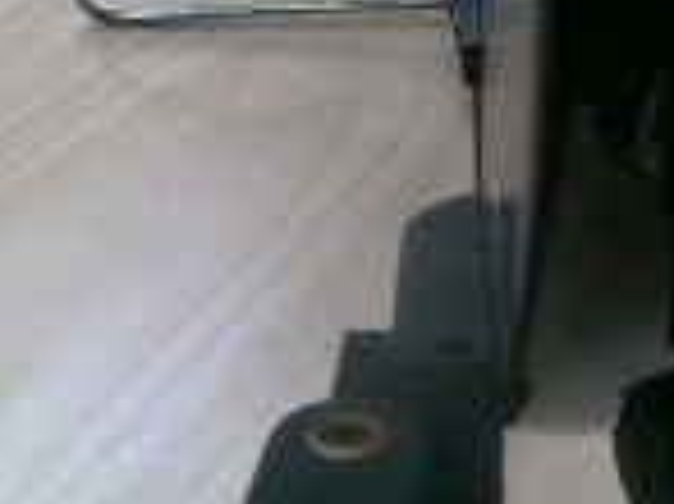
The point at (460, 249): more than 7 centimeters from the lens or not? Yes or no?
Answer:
Yes.
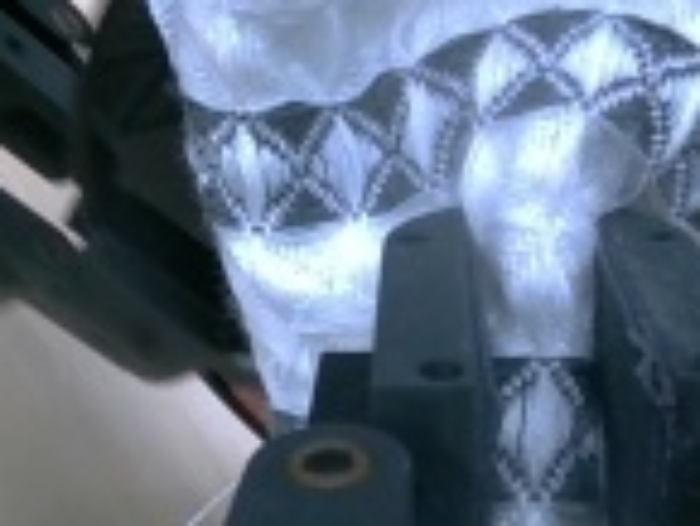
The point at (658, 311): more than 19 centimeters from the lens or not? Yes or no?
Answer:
No.
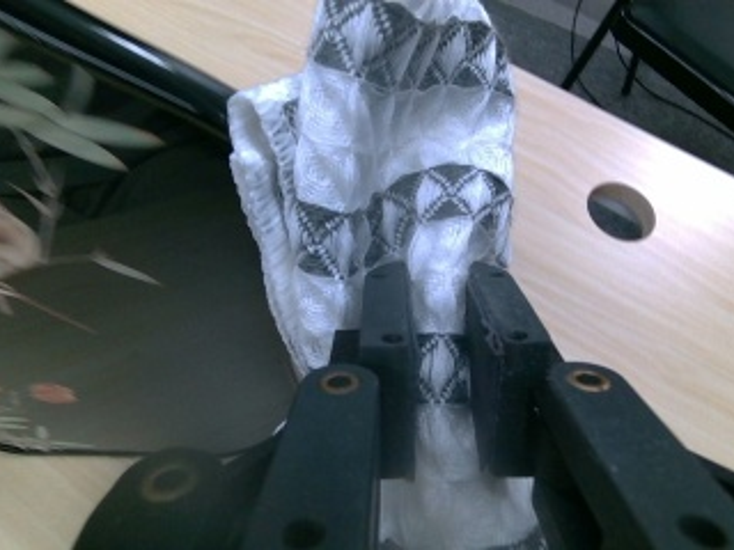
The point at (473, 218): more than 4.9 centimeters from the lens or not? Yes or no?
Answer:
Yes.
